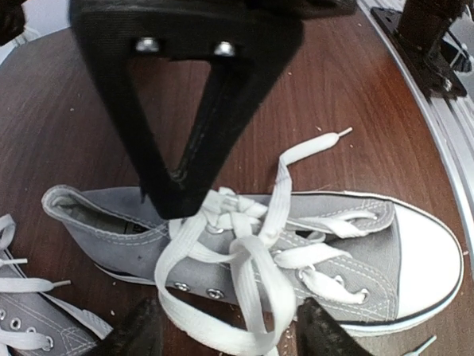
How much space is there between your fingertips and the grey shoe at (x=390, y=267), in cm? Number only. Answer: 8.5
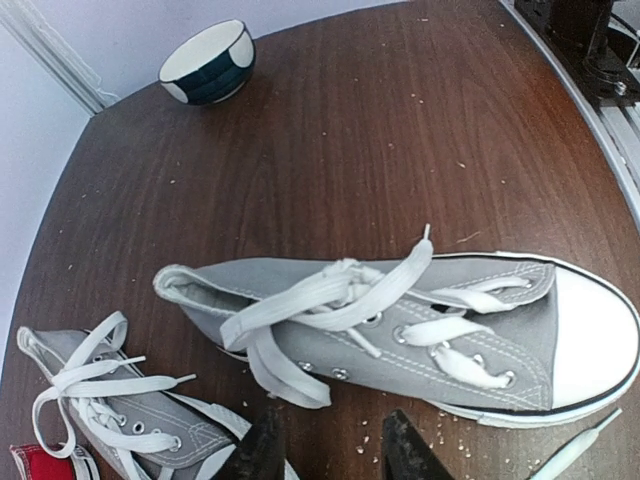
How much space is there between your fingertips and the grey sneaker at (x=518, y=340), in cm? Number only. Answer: 8.5
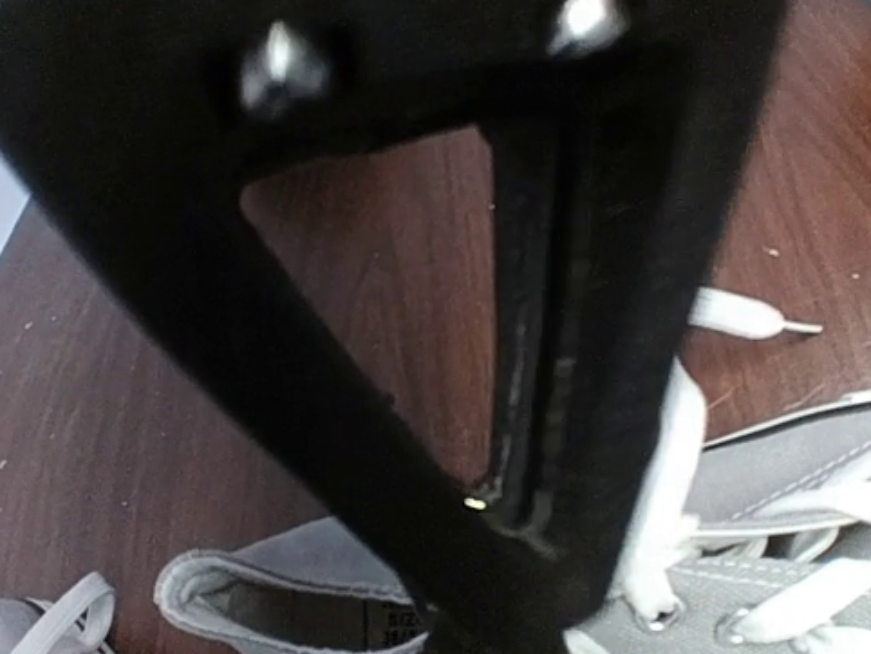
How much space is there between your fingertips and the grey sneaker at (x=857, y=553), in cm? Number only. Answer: 7.5
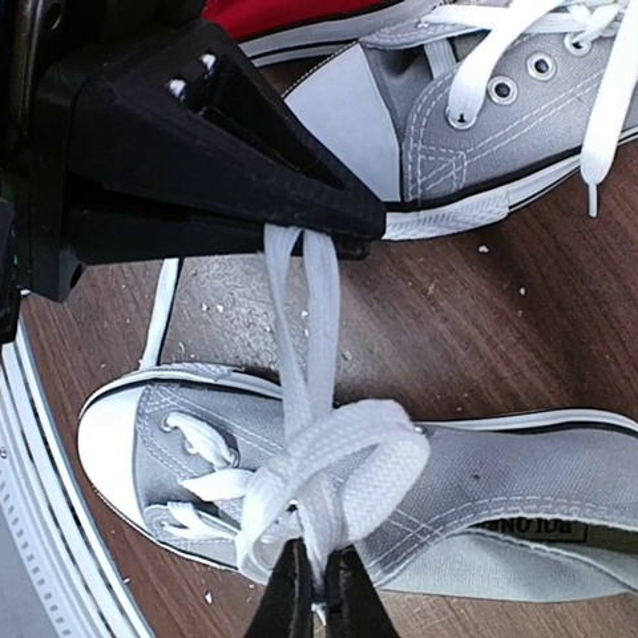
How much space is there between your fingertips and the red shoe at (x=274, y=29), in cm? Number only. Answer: 20.6
